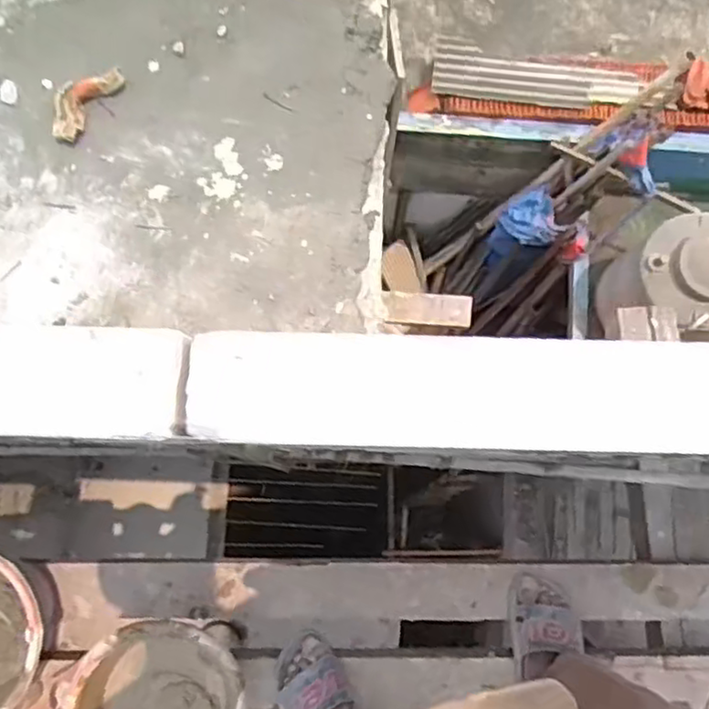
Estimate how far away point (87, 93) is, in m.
1.337
